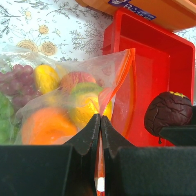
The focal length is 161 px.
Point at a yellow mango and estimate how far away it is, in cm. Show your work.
Pixel: (45, 78)
Edge pixels: (34, 82), (57, 74)
Size in pixels = sqrt((57 - 34)^2 + (82 - 74)^2) = 24 px
Physical size ≈ 4.2 cm
Depth = focal length * physical size / size in pixels = 161 * 4.2 / 24 = 28.2 cm
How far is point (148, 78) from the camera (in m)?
0.468
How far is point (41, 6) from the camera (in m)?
0.319
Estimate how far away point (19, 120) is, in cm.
25.8
